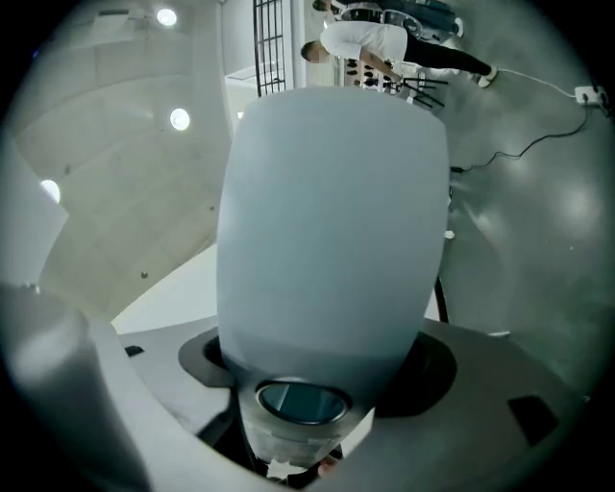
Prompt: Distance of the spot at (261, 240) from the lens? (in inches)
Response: 1.8 in

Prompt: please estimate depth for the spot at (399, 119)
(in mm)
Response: 36 mm

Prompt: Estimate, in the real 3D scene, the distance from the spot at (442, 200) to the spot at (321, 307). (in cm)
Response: 5.4 cm

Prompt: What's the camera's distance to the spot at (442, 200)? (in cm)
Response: 3.7 cm

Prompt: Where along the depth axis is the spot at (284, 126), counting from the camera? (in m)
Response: 0.042 m

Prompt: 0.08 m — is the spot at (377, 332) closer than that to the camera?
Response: yes

